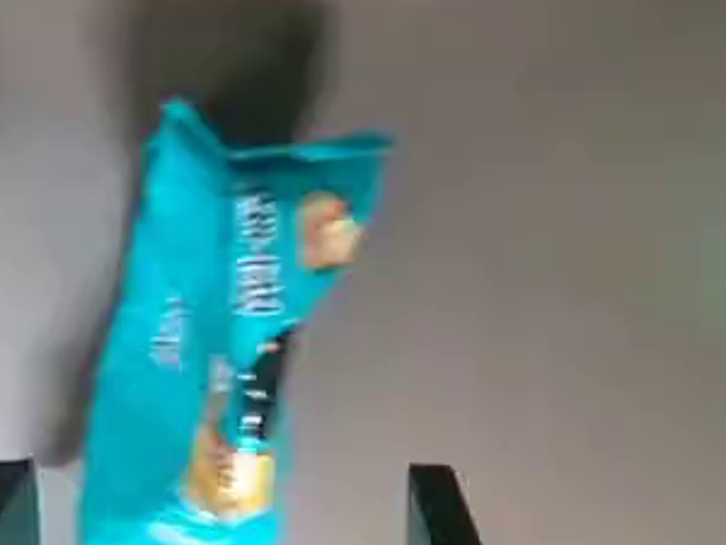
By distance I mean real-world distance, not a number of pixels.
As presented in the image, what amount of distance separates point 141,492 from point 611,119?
0.17 metres

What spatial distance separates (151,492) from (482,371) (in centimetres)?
12.5

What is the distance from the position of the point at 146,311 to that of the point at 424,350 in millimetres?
99

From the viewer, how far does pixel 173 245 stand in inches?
7.60

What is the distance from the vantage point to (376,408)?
280 millimetres

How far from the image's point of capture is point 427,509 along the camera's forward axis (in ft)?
0.44

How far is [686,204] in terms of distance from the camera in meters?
0.32

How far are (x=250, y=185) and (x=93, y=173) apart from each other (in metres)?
0.04

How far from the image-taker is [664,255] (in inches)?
12.71

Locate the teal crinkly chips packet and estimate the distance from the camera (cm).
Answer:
(223, 347), 19.2 cm

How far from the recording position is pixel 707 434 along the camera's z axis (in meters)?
0.38

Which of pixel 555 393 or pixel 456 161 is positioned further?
pixel 555 393

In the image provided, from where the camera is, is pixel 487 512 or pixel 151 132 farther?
pixel 487 512

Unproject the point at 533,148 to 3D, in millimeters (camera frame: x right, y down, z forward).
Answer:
(48, -36, 271)

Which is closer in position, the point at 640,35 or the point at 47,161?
the point at 47,161

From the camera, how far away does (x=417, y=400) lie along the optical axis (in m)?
0.29

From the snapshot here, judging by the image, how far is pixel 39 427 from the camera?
0.734 ft

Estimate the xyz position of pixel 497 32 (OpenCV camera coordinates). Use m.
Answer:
(0.036, -0.064, 0.248)
